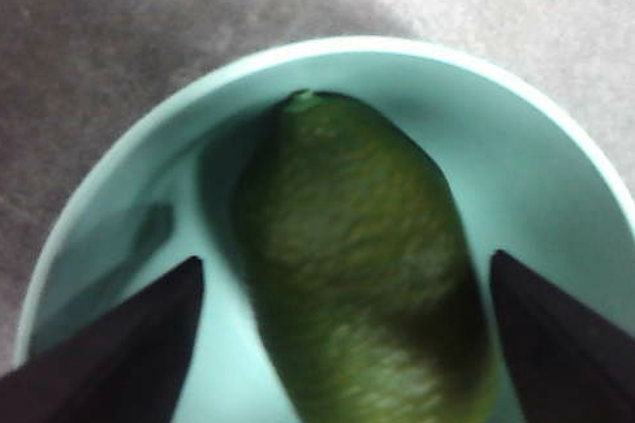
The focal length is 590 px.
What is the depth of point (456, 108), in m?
0.131
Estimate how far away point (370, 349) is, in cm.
10.8
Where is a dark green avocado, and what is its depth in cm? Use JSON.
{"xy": [359, 257], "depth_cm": 11.0}
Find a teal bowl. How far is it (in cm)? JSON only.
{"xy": [554, 167], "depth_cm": 12.7}
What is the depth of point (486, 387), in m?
0.117
